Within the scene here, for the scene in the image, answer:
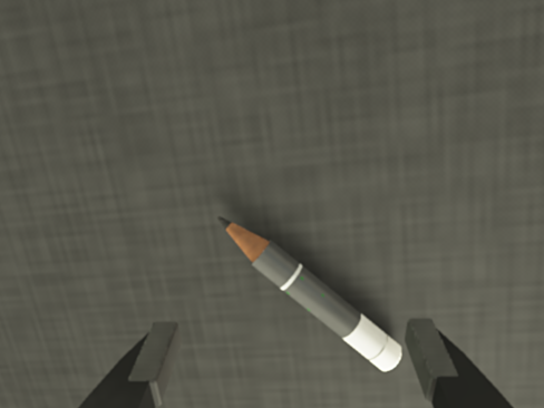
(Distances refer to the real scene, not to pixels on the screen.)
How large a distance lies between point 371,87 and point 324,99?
1.8 cm

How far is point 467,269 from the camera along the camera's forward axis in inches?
5.89

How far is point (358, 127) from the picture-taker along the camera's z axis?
14.4 cm

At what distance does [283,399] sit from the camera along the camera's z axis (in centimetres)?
18.1

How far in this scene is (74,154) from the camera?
0.168 m

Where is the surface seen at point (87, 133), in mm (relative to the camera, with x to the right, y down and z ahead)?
(-76, -29, 165)

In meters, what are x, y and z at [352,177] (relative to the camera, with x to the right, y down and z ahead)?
(0.032, -0.010, 0.149)

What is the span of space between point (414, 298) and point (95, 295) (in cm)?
14.5

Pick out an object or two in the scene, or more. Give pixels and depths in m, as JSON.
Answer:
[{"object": "marker", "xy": [317, 297], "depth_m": 0.151}]

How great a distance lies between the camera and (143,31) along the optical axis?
0.150 metres

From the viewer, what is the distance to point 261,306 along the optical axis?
6.70 inches

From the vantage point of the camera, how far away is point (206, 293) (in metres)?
0.174

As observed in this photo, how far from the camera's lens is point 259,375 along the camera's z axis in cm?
18.0

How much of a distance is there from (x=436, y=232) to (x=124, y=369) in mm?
118
